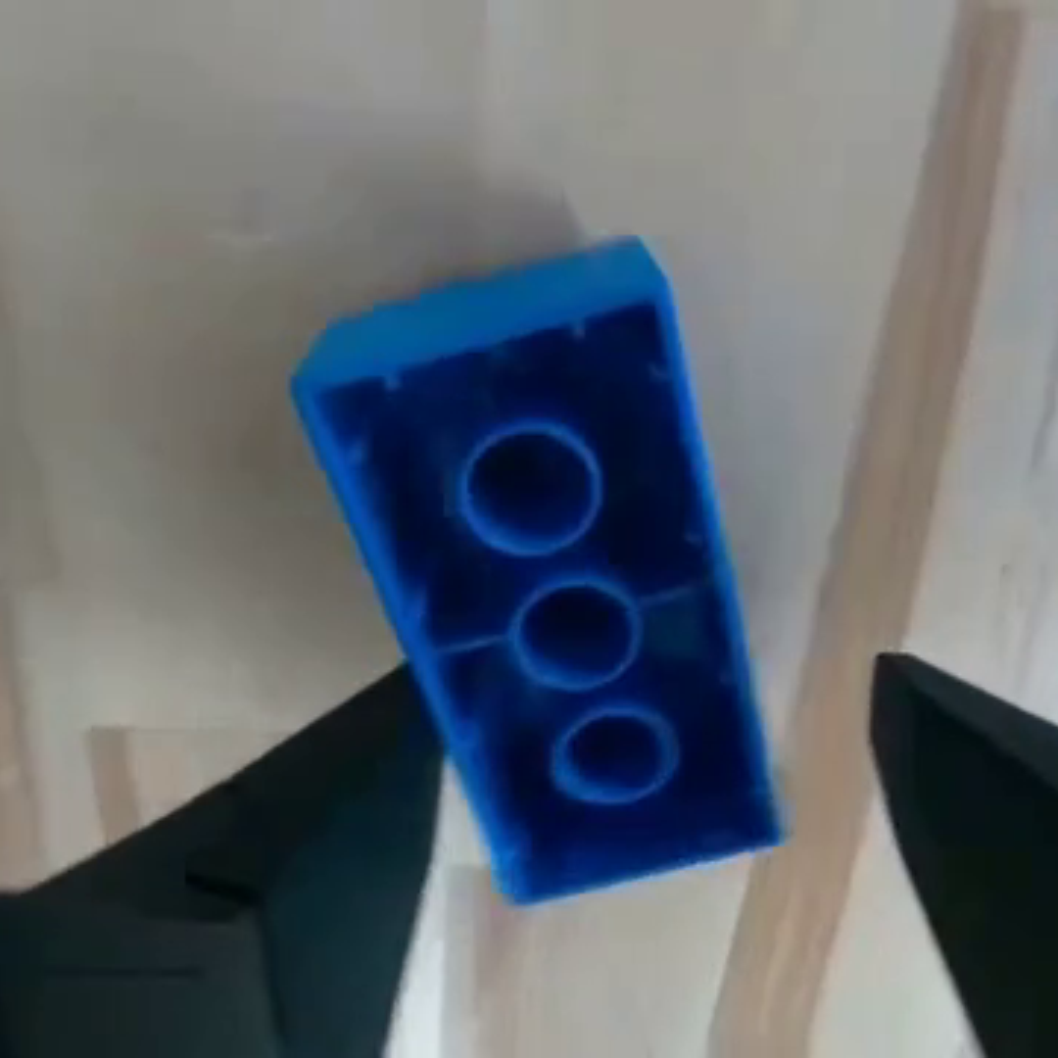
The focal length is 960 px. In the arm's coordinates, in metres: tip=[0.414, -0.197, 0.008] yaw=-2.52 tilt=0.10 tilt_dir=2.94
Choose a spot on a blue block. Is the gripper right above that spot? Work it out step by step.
Blue block: at (577, 603)
Where the gripper would land: (670, 693)
Error right in the picture ~ -0.011 m
Error up in the picture ~ 0.017 m
Picture right, in the arm's axes = (cos(yaw), sin(yaw)) = (cos(-2.52), sin(-2.52)) = (-0.813, -0.582)
Picture up, in the arm's axes = (-sin(yaw), cos(yaw)) = (0.582, -0.813)
Move = error right * picture right + error up * picture up = -0.011 * (-0.813, -0.582) + 0.017 * (0.582, -0.813) = (0.019, -0.007) m
Goal = tip + move = (0.414, -0.197) + (0.019, -0.007) = (0.433, -0.204) m
Distance to move = sqrt(0.019**2 + (-0.007)**2) = 0.02025 m
Lined up (within 0.02 m)? 0.02025 >= 0.02, so no
